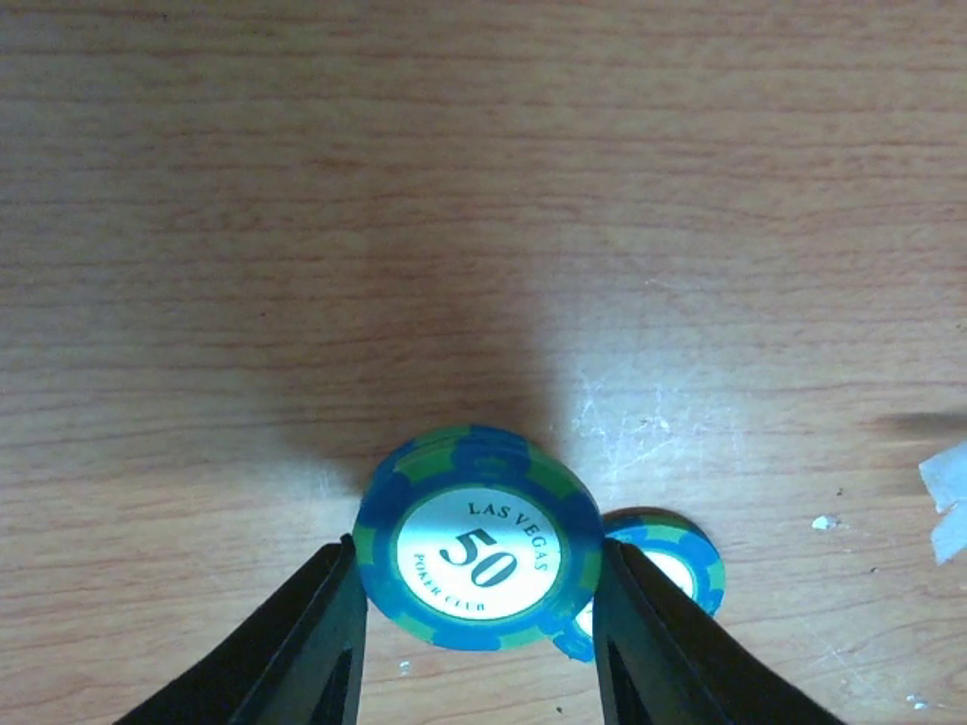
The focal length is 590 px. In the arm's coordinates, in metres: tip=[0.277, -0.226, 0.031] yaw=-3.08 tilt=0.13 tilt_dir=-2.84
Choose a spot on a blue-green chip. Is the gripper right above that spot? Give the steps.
Blue-green chip: at (478, 535)
Going straight down, the gripper lands at: (482, 578)
Error right in the image ≈ -0.001 m
Error up in the image ≈ 0.011 m
Image right, in the arm's axes = (cos(yaw), sin(yaw)) = (cos(-3.08), sin(-3.08)) = (-0.998, -0.062)
Image up, in the arm's axes = (-sin(yaw), cos(yaw)) = (0.062, -0.998)
Move = error right × image right + error up × image up = -0.001 × (-0.998, -0.062) + 0.011 × (0.062, -0.998) = (0.002, -0.011) m
Target = tip + move = (0.277, -0.226) + (0.002, -0.011) = (0.279, -0.237) m
Distance to move = √(0.002² + (-0.011)²) = 0.011 m
Lined up (within 0.02 m)? 0.011 < 0.02, so yes
